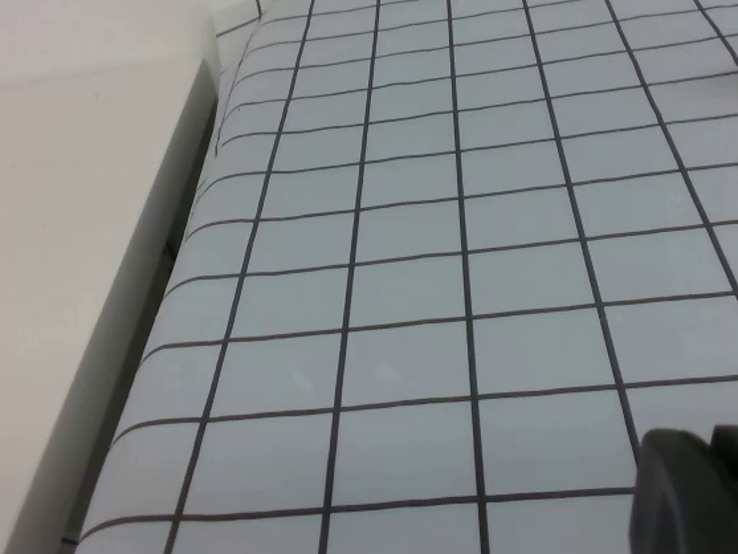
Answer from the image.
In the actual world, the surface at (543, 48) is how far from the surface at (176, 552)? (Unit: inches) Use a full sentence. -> The estimated distance from the surface at (176, 552) to the surface at (543, 48) is 13.8 in.
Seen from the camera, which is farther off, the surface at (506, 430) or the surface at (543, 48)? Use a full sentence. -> Checking the surface at (506, 430) against the surface at (543, 48), the farther from the camera turns out to be the surface at (543, 48).
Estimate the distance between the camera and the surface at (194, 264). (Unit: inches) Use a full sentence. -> The surface at (194, 264) lies at roughly 14.9 in from the camera.
